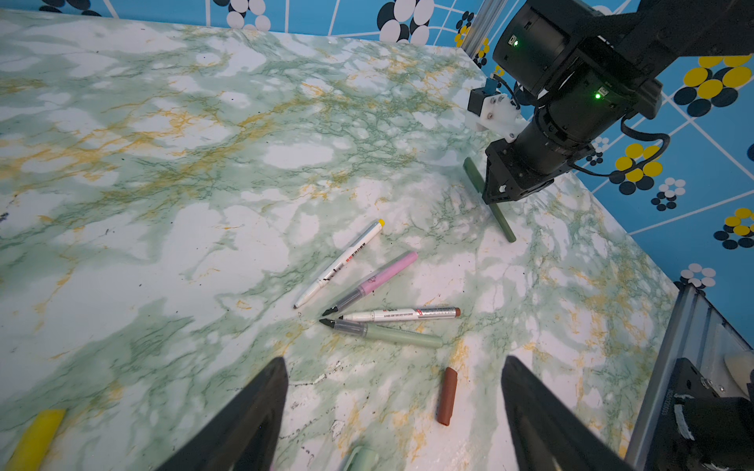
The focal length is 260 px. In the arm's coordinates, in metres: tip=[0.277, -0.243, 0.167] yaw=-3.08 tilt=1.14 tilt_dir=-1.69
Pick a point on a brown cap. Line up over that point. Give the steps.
Brown cap: at (446, 397)
Spot straight below the gripper: (318, 403)
Error right in the picture ≈ 0.113 m
Error up in the picture ≈ 0.007 m
Picture right, in the arm's axes = (cos(yaw), sin(yaw)) = (cos(-3.08), sin(-3.08)) = (-0.998, -0.062)
Picture up, in the arm's axes = (-sin(yaw), cos(yaw)) = (0.062, -0.998)
Move = error right · picture right + error up · picture up = 0.113 · (-0.998, -0.062) + 0.007 · (0.062, -0.998) = (-0.112, -0.014) m
New position = tip + move = (0.277, -0.243) + (-0.112, -0.014) = (0.165, -0.257) m
Length of the move = √((-0.112)² + (-0.014)²) = 0.113 m
Lined up to begin with (within 0.02 m)? 0.113 ≥ 0.02, so no
